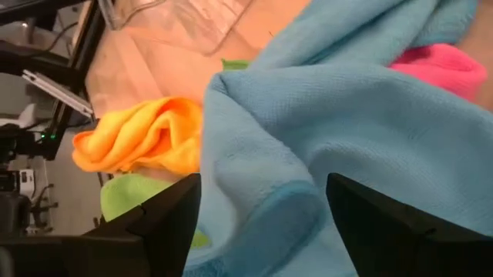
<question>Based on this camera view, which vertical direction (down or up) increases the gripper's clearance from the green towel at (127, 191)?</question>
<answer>Up</answer>
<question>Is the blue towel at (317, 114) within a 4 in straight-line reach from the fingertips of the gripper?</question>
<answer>Yes</answer>
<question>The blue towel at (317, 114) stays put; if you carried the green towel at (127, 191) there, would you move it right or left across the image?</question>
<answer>Right</answer>
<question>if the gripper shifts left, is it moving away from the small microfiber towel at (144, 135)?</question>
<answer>No</answer>
